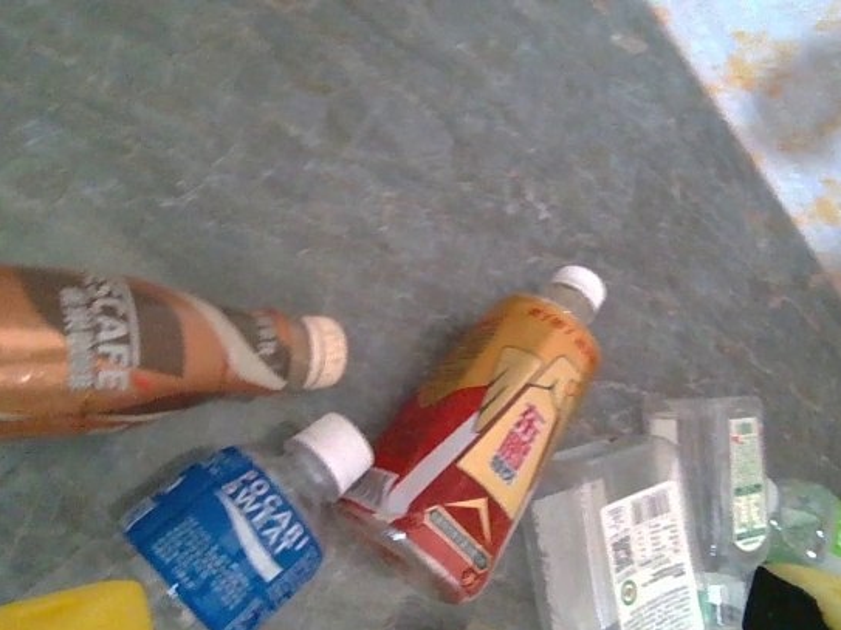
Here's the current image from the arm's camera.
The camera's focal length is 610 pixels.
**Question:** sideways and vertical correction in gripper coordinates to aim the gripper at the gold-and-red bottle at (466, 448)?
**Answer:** 0.4 inches right, 2.6 inches down

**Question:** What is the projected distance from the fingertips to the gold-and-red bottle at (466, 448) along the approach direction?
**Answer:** around 5.7 inches

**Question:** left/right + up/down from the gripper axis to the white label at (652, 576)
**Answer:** 4.3 inches right, 6.4 inches down

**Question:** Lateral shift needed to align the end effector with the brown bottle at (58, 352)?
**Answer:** 4.7 inches left

